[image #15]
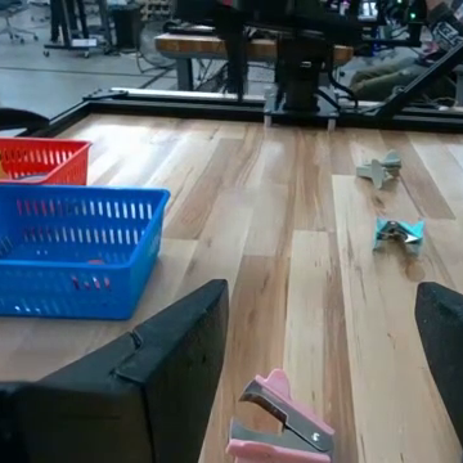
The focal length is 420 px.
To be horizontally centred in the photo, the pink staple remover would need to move left.
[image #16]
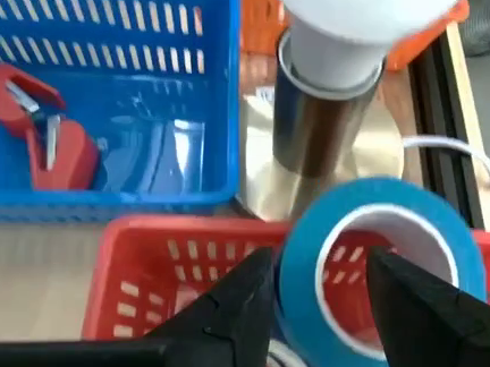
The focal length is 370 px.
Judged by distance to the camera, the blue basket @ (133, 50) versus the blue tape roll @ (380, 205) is farther.
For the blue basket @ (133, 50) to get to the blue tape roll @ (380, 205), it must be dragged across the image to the right.
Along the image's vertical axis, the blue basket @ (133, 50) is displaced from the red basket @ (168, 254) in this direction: up.
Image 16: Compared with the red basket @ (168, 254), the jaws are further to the right in the image.
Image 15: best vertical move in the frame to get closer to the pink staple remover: down
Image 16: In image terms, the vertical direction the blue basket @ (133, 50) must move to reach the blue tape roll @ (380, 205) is down.
